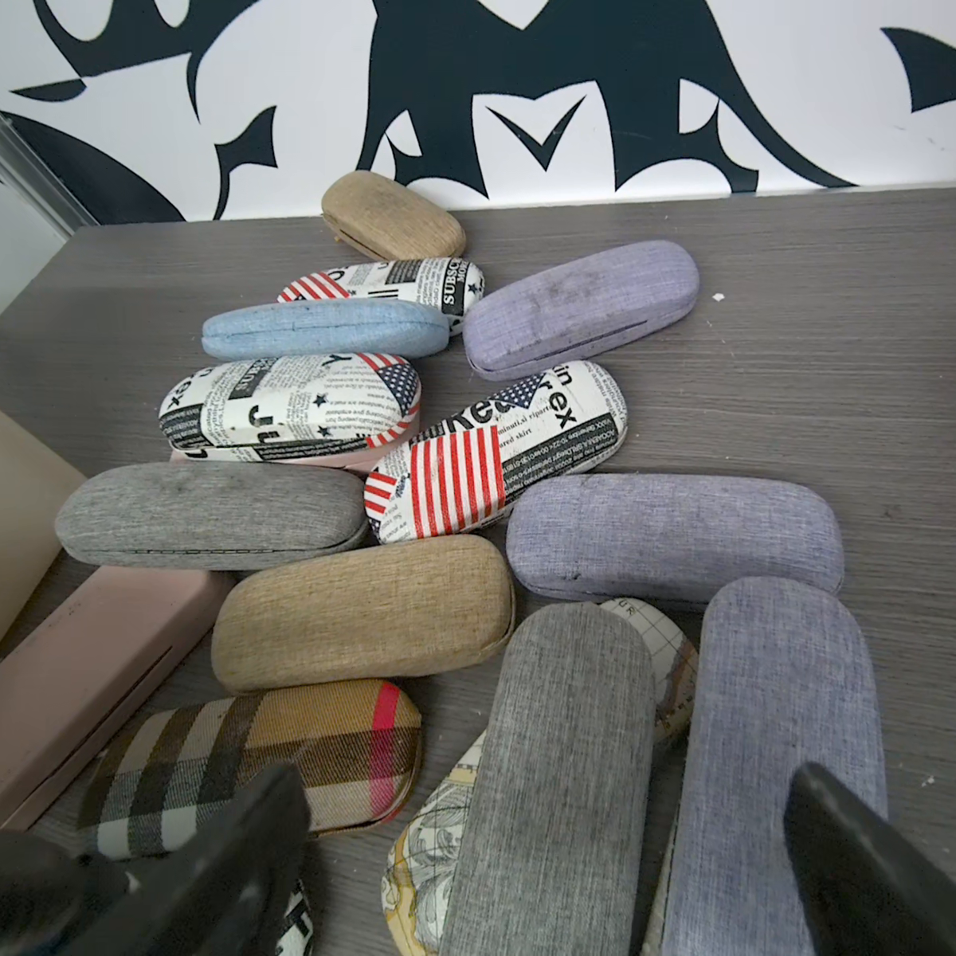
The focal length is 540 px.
Q: If you want to line up with the lilac case at (x=776, y=746), is it a left or a right move?
A: right
Q: Tell me whether the jaws would still fall short of the lilac case at (x=776, y=746) once pushed 29 millimeters along their axis. (yes/no)
A: Yes.
Q: Teleop check — nudging the hand 80 millimeters forward, would it still be short of the grey case at (x=560, y=746)? (yes/no)
A: No.
